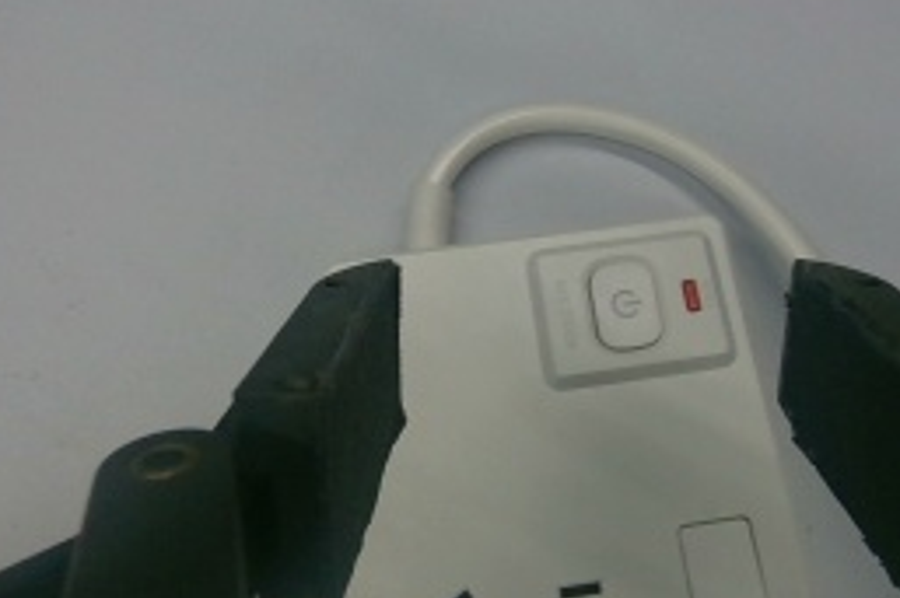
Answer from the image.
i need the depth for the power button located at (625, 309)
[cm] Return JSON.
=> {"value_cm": 15.0}
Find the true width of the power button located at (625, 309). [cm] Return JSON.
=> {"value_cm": 1.3}
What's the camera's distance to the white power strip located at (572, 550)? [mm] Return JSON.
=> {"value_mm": 138}
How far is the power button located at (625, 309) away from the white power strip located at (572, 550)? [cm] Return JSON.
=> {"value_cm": 4.6}
